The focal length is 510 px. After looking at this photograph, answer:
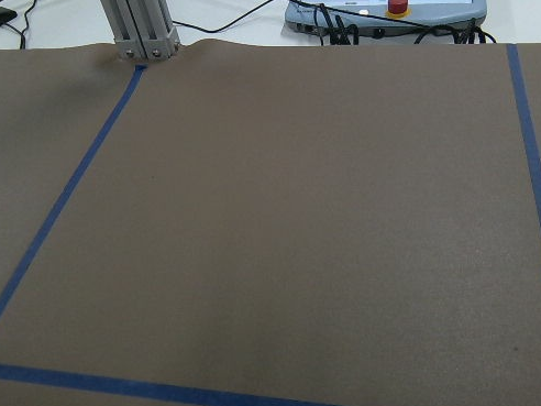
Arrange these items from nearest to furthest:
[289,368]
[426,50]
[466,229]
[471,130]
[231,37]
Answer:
1. [289,368]
2. [466,229]
3. [471,130]
4. [426,50]
5. [231,37]

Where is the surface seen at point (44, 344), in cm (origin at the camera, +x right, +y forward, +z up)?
(-15.7, 36.1, -9.9)

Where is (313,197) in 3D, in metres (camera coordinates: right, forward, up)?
(0.036, 0.416, 0.005)

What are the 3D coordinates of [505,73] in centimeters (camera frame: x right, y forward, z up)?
(23.2, 48.9, 12.8)

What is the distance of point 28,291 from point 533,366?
35.6cm

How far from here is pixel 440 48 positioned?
1.743 ft

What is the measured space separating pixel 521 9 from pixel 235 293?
66.4 centimetres

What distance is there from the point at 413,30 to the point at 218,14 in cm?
34.4

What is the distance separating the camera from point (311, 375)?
0.318m

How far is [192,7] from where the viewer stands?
0.899m

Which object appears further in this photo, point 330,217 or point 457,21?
point 457,21

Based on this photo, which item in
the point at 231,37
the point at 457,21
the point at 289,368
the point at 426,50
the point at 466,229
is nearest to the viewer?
the point at 289,368

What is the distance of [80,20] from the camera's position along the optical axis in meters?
0.926

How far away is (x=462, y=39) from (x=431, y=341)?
402 millimetres

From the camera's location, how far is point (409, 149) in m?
0.438

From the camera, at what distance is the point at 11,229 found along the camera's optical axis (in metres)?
0.441

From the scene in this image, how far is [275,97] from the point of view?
513 millimetres

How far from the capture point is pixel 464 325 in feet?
1.066

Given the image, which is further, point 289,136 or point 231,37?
point 231,37

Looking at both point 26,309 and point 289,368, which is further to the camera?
point 26,309

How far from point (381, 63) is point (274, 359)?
1.106 feet

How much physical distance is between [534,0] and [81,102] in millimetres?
677

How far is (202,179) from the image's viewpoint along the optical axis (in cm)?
44.8
